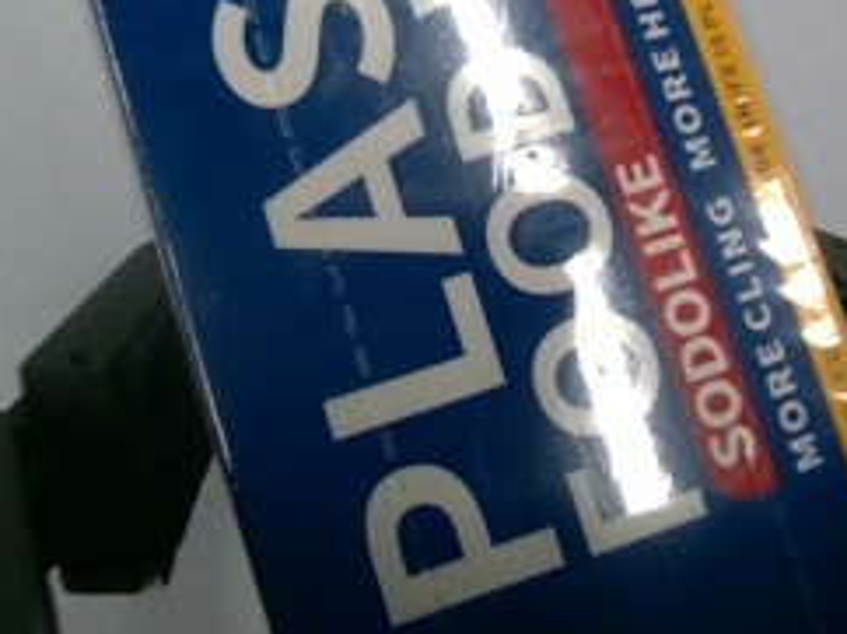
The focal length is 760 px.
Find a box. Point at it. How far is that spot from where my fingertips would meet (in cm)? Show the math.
Where the fingertips would meet: at (506, 292), depth ≈ 11.2 cm
Box: at (565, 474), depth ≈ 5.5 cm
Forward = object depth - fingertip depth = 5.5 - 11.2 = -5.7 cm
Right of the fingertips ≈ 0.0 cm
Down from the fingertips ≈ 1.0 cm
Total distance = √(forward² + right² + down²) = √((-5.7)² + 0.0² + 1.0²) = 5.8 cm
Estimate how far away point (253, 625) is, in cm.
10.4
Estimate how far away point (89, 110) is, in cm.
11.2
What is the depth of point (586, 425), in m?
0.055
